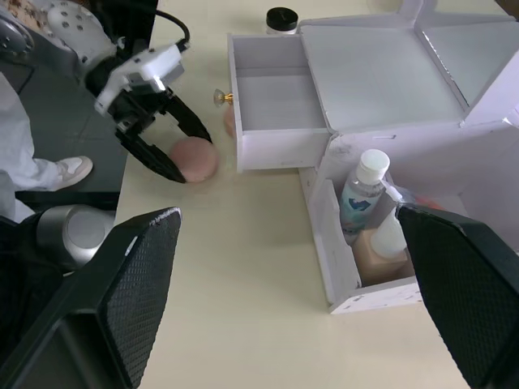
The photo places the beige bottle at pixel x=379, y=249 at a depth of 10 in.
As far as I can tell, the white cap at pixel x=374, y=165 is 10 in from the camera.
